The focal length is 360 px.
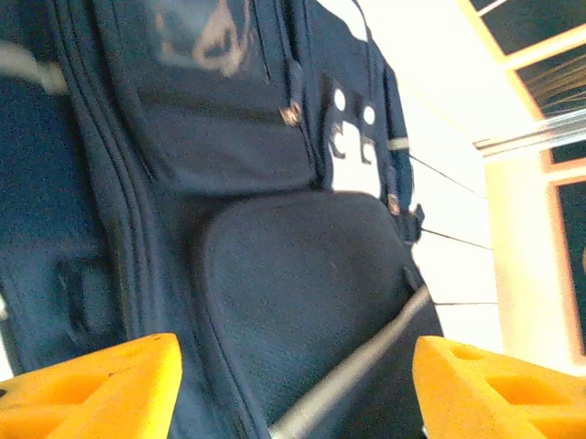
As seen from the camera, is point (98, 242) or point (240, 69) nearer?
point (98, 242)

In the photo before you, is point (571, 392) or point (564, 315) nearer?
point (571, 392)

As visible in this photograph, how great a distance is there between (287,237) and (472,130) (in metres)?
0.635

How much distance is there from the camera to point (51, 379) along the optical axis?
0.223 ft

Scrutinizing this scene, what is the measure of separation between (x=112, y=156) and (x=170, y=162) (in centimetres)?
2.6

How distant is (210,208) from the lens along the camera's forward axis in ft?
0.607

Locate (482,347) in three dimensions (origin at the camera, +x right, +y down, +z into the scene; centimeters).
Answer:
(31.4, 20.7, 59.1)

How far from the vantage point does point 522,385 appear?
7.1cm

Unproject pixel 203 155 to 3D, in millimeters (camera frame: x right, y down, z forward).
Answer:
(-45, -34, 187)

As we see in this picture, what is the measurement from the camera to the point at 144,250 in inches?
5.99

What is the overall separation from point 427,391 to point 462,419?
18mm

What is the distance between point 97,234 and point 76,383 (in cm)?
9.1

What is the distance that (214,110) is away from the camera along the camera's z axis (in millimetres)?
202

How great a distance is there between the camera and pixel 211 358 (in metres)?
0.159

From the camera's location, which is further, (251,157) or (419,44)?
(419,44)

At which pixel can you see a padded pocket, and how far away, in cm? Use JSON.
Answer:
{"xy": [302, 293], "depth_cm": 20.5}

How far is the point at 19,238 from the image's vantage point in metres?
0.132

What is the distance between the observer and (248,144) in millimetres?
215
